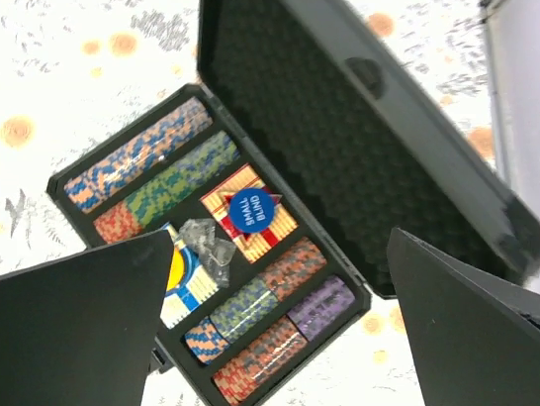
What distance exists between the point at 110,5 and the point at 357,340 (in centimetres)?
54.6

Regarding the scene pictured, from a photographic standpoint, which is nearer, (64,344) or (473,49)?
(64,344)

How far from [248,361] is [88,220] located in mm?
228

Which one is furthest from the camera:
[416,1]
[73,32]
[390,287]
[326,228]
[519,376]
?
[416,1]

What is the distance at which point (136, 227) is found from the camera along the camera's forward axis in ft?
1.375

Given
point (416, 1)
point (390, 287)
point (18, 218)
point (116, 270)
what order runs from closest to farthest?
1. point (116, 270)
2. point (390, 287)
3. point (18, 218)
4. point (416, 1)

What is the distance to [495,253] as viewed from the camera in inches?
9.33

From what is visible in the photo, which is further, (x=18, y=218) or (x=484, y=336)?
(x=18, y=218)

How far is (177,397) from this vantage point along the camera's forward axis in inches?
17.72

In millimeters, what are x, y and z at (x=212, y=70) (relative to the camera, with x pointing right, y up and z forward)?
(-66, 151, 440)

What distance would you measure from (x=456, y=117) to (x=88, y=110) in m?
0.493

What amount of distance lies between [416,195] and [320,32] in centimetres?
13.4

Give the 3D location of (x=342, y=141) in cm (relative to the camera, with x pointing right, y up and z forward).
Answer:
(6.3, 5.3, 33.0)

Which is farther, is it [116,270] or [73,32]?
[73,32]

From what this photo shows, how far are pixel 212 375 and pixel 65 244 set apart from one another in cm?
23.5

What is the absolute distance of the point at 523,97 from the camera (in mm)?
528

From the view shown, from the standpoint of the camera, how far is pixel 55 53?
51.0cm

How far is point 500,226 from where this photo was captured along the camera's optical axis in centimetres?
23.5

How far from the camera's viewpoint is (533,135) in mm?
511

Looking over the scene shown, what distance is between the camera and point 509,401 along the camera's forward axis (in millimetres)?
72

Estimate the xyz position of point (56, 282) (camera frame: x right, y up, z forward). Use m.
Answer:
(-0.044, -0.016, 0.081)

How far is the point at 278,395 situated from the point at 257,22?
1.310 ft

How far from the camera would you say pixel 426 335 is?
0.111 meters
